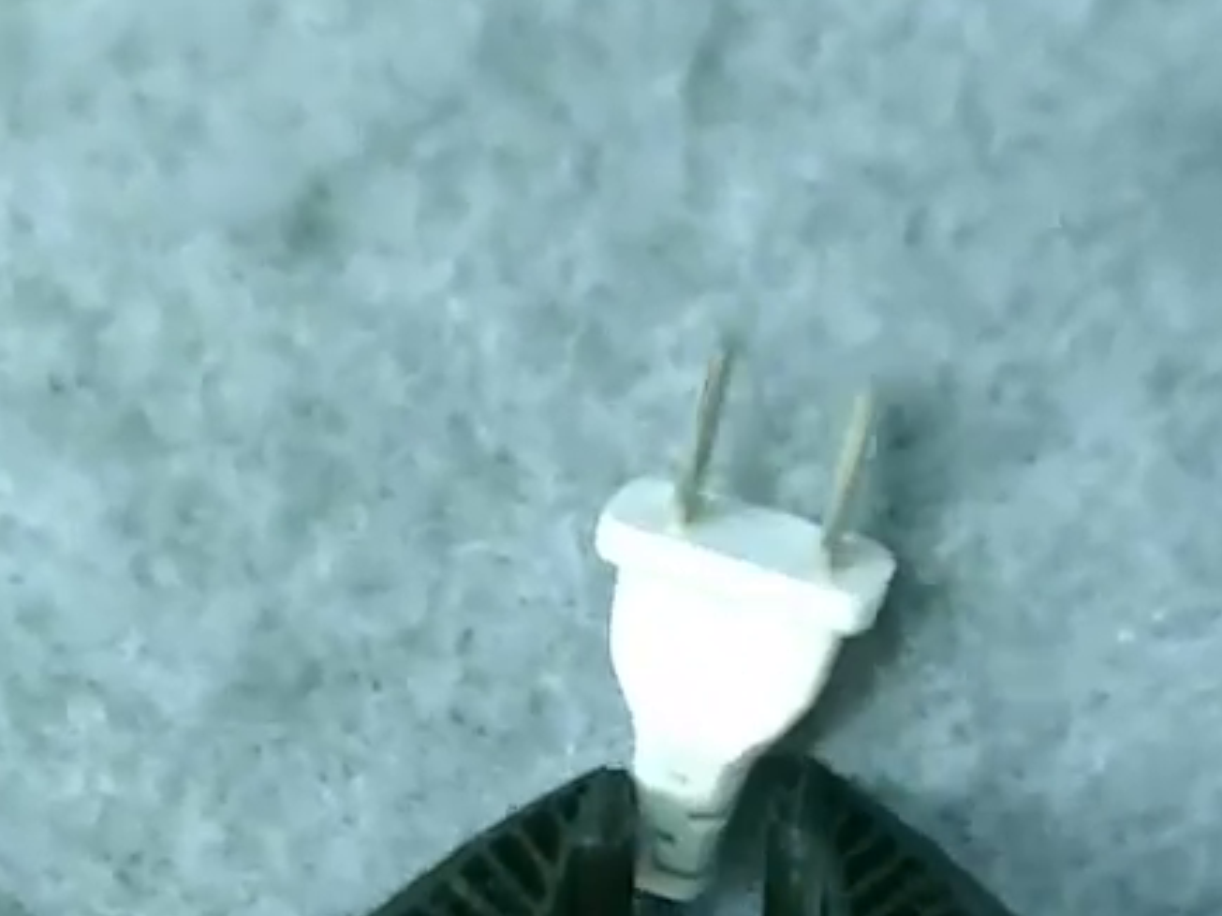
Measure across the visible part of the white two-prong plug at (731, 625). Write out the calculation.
Actual span ≈ 2.2 cm
Edges: (596, 539), (823, 684)
Span in the image = √((823 − 596)² + (684 − 539)²) = 269 px
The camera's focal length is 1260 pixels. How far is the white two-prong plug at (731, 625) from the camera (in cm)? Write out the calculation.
Depth = focal length × actual span ÷ span in the image = 1260 × 2.2 ÷ 269 = 10.3 cm
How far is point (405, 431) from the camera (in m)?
0.116
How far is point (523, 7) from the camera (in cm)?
10.2
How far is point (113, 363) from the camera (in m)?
0.121
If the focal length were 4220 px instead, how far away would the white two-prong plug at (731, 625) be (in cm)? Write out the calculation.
Depth = focal length × actual span ÷ span in the image = 4220 × 2.2 ÷ 269 = 34.5 cm
